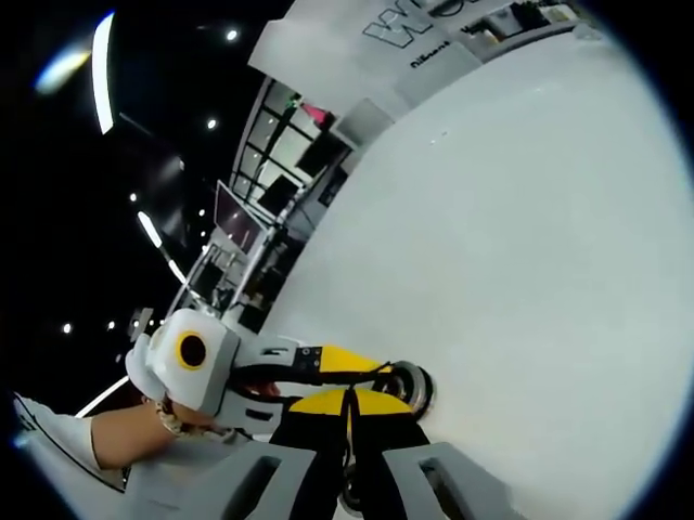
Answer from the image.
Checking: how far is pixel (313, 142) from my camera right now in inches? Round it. around 113 inches
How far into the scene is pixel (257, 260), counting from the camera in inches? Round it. around 25 inches
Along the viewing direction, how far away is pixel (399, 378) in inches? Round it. around 5 inches
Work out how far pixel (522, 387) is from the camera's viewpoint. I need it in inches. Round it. around 3 inches
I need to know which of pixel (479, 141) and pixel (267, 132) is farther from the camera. pixel (267, 132)
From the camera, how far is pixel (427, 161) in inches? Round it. around 13 inches
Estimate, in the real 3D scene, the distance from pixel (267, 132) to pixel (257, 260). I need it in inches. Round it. around 145 inches
